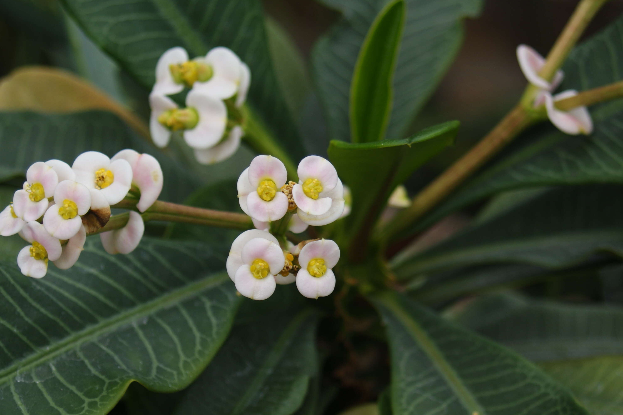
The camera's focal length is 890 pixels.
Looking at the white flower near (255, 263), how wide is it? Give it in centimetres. The white flower near (255, 263): about 1.2 cm.
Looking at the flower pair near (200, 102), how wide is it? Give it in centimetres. The flower pair near (200, 102): about 2.2 cm.
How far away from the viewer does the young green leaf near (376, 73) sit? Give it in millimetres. Estimated at 202 mm.
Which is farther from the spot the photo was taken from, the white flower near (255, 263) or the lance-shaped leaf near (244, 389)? It's the lance-shaped leaf.
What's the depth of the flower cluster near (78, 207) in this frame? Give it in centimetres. Around 15.5 cm.
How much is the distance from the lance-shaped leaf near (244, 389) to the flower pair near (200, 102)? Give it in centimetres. approx 6.5 cm
